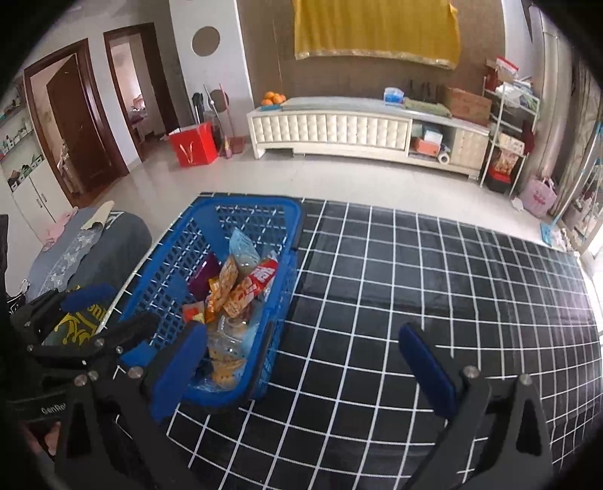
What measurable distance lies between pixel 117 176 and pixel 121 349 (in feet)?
10.334

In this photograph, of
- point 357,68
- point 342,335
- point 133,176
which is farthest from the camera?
point 133,176

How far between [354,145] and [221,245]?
136.6cm

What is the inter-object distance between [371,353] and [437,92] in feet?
5.846

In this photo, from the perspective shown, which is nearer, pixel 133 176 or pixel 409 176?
pixel 409 176

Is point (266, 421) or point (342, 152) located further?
point (342, 152)

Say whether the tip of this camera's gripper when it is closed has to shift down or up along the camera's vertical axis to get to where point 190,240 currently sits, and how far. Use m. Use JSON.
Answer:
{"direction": "up", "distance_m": 0.059}

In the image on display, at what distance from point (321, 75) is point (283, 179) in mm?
909

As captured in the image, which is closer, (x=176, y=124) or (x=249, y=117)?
(x=249, y=117)

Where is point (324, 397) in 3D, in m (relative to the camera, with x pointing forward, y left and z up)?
(0.244, -0.027, -0.172)

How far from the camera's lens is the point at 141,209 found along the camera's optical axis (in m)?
1.448

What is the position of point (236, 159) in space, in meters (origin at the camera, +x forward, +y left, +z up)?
(1.719, 0.538, 0.787)

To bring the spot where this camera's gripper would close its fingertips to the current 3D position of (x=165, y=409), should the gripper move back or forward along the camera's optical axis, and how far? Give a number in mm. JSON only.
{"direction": "back", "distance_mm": 70}

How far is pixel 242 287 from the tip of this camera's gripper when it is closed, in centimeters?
16.8

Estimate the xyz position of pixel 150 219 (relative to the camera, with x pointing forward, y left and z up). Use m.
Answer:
(1.328, 1.036, 0.247)

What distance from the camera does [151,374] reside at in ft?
0.206

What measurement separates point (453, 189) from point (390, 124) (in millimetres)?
582

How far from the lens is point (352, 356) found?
276 millimetres

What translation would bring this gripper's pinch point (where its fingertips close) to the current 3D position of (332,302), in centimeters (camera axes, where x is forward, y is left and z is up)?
(20.4, -4.3, -3.1)

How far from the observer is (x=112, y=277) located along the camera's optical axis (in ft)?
1.736

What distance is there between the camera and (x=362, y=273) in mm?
362

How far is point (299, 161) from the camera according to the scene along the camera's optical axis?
5.071ft

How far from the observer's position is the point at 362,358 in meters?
0.272

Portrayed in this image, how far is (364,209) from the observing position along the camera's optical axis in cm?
46.7

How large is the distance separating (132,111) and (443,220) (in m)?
4.815

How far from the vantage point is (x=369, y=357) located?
27.2cm

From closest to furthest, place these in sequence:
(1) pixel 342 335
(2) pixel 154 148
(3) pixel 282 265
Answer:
1. (3) pixel 282 265
2. (1) pixel 342 335
3. (2) pixel 154 148
